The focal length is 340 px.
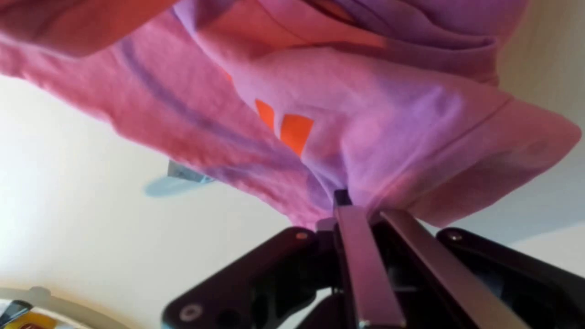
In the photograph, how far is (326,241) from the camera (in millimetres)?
112
